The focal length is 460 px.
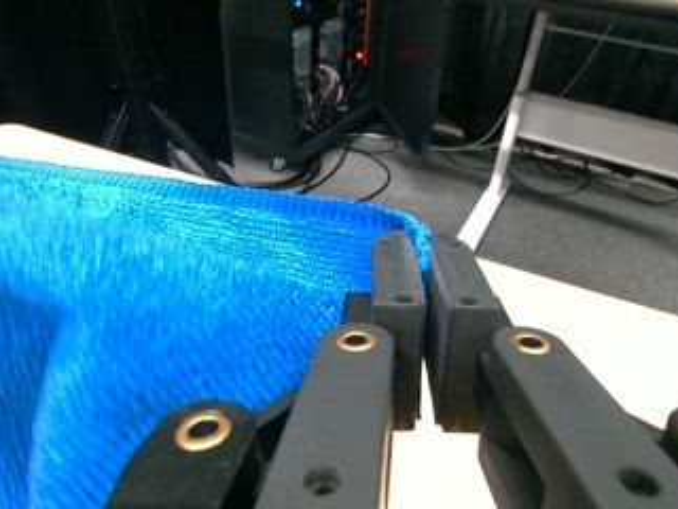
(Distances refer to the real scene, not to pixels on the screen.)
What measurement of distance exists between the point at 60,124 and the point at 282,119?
616mm

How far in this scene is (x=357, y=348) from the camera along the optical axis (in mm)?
70

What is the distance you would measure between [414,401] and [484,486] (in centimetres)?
18.5

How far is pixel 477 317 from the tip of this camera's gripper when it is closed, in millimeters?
36

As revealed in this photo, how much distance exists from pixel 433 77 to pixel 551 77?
1.661 feet

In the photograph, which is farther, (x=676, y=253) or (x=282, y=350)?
(x=676, y=253)

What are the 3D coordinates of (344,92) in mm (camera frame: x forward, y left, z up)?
(1784, -25, 627)

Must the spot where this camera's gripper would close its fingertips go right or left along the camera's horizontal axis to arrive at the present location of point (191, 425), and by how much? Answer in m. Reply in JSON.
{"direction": "left", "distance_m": 0.037}

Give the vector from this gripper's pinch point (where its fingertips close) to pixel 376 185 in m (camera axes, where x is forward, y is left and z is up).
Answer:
(1.537, -0.118, 0.253)

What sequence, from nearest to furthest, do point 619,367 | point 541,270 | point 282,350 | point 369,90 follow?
point 282,350
point 619,367
point 541,270
point 369,90

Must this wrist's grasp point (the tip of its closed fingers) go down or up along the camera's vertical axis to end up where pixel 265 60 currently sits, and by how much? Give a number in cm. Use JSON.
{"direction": "up", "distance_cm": 60.2}

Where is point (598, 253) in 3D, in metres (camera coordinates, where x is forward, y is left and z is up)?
(1.362, -0.807, 0.003)

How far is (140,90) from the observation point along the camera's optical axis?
1.349 metres

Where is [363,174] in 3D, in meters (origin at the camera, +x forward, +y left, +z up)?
(1.697, -0.094, 0.293)

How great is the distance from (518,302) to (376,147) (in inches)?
63.37

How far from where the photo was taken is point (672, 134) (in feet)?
3.966

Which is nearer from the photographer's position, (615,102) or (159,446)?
(159,446)

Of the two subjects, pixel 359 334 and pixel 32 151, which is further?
pixel 32 151

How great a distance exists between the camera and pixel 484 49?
1670mm

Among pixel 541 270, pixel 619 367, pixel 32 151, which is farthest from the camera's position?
pixel 541 270

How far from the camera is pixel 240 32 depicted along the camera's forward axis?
1.417 metres

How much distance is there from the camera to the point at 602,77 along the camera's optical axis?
59.82 inches

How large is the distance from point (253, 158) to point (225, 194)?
1.625m

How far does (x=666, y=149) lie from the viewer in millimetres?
1236

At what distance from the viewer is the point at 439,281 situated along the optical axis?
0.286 ft

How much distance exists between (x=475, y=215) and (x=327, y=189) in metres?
0.515

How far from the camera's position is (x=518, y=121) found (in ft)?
4.504
